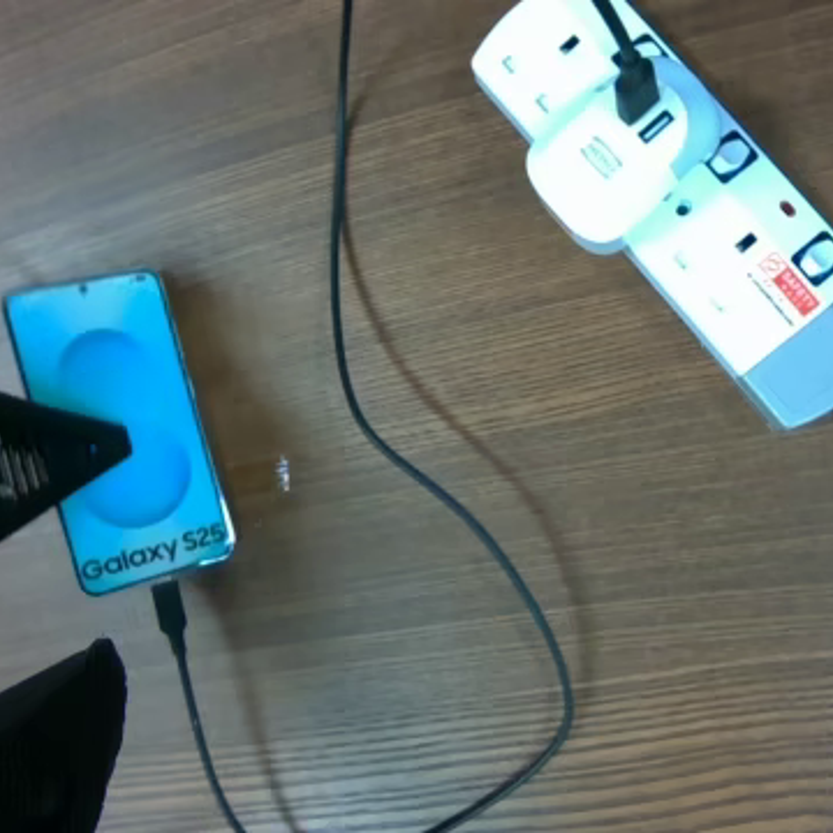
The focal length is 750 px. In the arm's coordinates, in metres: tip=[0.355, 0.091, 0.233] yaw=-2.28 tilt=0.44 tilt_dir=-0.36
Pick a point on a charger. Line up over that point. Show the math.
Charger: at (336, 232)
Going straight down, the gripper lands at: (575, 482)
Gap right in the image ≈ -0.113 m
Gap up in the image ≈ 0.114 m
Image right, in the arm's axes = (cos(yaw), sin(yaw)) = (cos(-2.28), sin(-2.28)) = (-0.651, -0.759)
Image up, in the arm's axes = (-sin(yaw), cos(yaw)) = (0.759, -0.651)
Move = gap right · image right + gap up · image up = -0.113 · (-0.651, -0.759) + 0.114 · (0.759, -0.651) = (0.160, 0.012) m
Target = tip + move = (0.355, 0.091) + (0.160, 0.012) = (0.515, 0.103) m
Length of the move = √(0.160² + 0.012²) = 0.160 m
Lined up already (within 0.02 m)? 0.160 ≥ 0.02, so no
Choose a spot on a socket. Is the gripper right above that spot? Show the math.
Socket: at (725, 220)
Going straight down, the gripper lands at: (575, 482)
Gap right in the image ≈ 0.059 m
Gap up in the image ≈ 0.108 m
Image right, in the arm's axes = (cos(yaw), sin(yaw)) = (cos(-2.28), sin(-2.28)) = (-0.651, -0.759)
Image up, in the arm's axes = (-sin(yaw), cos(yaw)) = (0.759, -0.651)
Move = gap right · image right + gap up · image up = 0.059 · (-0.651, -0.759) + 0.108 · (0.759, -0.651) = (0.044, -0.115) m
Target = tip + move = (0.355, 0.091) + (0.044, -0.115) = (0.399, -0.024) m
Length of the move = √(0.044² + (-0.115)²) = 0.123 m
Lined up (within 0.02 m)? 0.123 ≥ 0.02, so no
